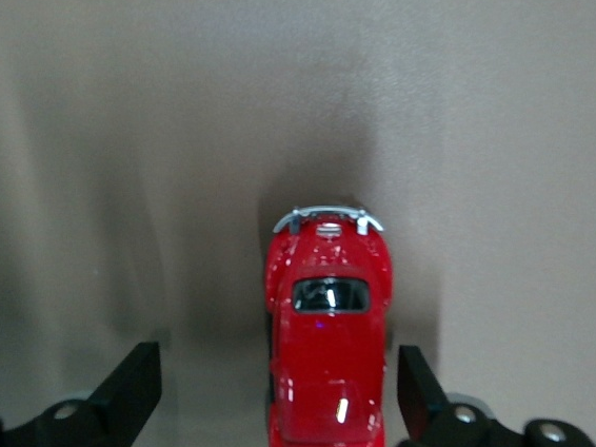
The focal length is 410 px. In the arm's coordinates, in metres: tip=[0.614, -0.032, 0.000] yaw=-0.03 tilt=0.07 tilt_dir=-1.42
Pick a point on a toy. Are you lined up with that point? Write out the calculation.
Toy: at (326, 343)
Going straight down, the gripper lands at: (283, 355)
Offset right in the image ≈ 0.015 m
Offset up in the image ≈ 0.024 m
Image right, in the arm's axes = (cos(yaw), sin(yaw)) = (cos(-0.03), sin(-0.03)) = (1.000, -0.030)
Image up, in the arm's axes = (-sin(yaw), cos(yaw)) = (0.030, 1.000)
Move = offset right * image right + offset up * image up = 0.015 * (1.000, -0.030) + 0.024 * (0.030, 1.000) = (0.016, 0.024) m
Target = tip + move = (0.614, -0.032) + (0.016, 0.024) = (0.630, -0.008) m
Distance to move = sqrt(0.016^2 + 0.024^2) = 0.029 m
Lined up (within 0.02 m)? 0.029 >= 0.02, so no
